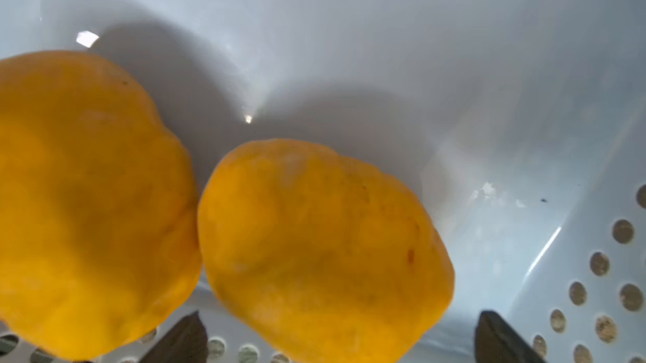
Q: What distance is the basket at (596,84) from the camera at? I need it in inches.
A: 5.0 inches.
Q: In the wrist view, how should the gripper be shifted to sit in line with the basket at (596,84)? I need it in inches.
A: Right: 3.7 inches, up: 1.8 inches.
